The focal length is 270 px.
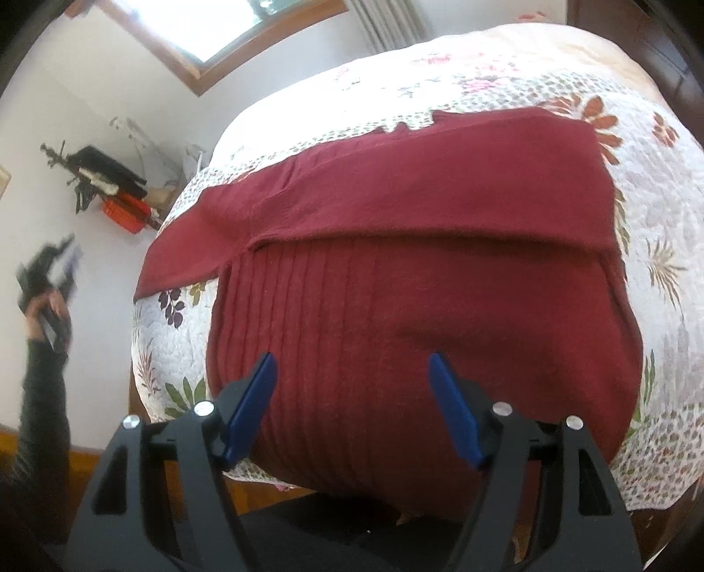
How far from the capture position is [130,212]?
1.58 metres

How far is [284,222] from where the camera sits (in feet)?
1.04

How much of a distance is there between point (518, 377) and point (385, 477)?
152 millimetres

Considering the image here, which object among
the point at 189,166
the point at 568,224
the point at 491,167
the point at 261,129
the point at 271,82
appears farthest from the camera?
the point at 189,166

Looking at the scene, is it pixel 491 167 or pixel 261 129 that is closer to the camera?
pixel 491 167

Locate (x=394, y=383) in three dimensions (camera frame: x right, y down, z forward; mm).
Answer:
(32, 74, 203)

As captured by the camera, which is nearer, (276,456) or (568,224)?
(568,224)

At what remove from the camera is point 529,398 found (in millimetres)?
162

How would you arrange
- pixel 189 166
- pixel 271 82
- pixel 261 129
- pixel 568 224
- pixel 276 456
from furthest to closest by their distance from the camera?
1. pixel 189 166
2. pixel 271 82
3. pixel 261 129
4. pixel 276 456
5. pixel 568 224

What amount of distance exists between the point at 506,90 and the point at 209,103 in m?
2.32

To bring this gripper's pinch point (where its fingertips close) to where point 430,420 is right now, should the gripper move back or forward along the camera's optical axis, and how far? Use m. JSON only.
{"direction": "forward", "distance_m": 0.058}

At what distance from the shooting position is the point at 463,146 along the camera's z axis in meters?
0.23

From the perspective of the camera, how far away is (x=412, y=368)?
20.0 cm

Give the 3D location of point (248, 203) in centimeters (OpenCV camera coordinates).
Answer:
(-15.8, -13.0, 36.7)

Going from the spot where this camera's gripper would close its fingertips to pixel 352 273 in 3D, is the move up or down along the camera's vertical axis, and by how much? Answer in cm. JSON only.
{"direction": "up", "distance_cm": 5.2}

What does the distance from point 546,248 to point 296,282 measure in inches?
9.53

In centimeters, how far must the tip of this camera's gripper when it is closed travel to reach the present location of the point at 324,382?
11.4

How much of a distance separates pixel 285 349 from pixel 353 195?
0.567 ft

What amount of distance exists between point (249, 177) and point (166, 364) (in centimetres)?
34.4

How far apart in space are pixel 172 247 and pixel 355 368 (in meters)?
0.42

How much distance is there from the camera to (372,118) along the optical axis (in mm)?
705

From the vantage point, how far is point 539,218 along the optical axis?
0.19m

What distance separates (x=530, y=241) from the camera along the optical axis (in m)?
0.19

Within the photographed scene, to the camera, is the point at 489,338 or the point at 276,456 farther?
the point at 276,456

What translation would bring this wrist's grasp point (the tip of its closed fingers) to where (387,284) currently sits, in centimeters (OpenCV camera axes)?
(2.7, -4.1, 9.6)

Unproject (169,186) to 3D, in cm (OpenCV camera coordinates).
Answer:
(-191.6, -107.1, 216.6)

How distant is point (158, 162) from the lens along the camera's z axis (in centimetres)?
199.5
